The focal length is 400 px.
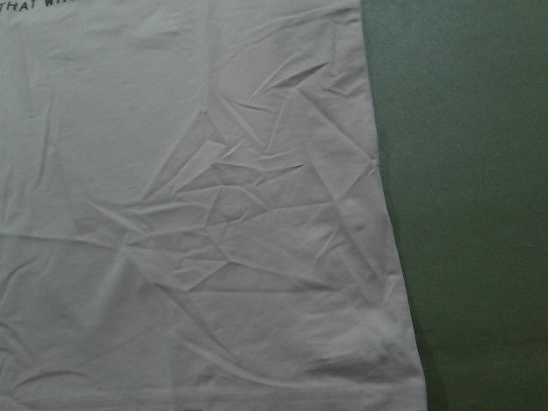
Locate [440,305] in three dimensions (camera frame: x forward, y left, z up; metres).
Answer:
(0.226, -0.093, -0.056)

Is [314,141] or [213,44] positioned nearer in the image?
[314,141]

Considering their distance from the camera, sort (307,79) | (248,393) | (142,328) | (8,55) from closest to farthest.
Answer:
1. (248,393)
2. (142,328)
3. (307,79)
4. (8,55)

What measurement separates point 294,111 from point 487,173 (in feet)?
0.41

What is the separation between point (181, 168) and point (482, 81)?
202mm

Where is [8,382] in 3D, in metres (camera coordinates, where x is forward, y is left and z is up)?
(0.258, 0.171, -0.114)

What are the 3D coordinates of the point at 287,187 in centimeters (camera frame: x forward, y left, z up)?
(25.8, -0.9, 1.2)

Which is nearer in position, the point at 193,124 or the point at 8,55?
the point at 193,124

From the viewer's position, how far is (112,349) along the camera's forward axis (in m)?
0.25

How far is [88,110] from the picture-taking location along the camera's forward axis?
29.8 centimetres

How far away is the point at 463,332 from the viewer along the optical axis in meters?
0.22

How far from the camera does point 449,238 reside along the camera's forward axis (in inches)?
9.19

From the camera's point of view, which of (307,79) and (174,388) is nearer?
(174,388)

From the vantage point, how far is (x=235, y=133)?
274 mm

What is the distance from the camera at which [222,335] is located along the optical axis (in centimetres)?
24.3

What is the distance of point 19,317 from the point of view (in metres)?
0.27

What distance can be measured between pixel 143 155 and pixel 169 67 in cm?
6.9

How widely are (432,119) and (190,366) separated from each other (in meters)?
0.21

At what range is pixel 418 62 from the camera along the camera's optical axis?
26.4 cm

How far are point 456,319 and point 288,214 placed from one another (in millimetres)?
113

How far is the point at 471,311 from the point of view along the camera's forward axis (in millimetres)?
222

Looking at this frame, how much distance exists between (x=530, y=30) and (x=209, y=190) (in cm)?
23.0

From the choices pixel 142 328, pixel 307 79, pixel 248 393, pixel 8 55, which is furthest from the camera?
pixel 8 55
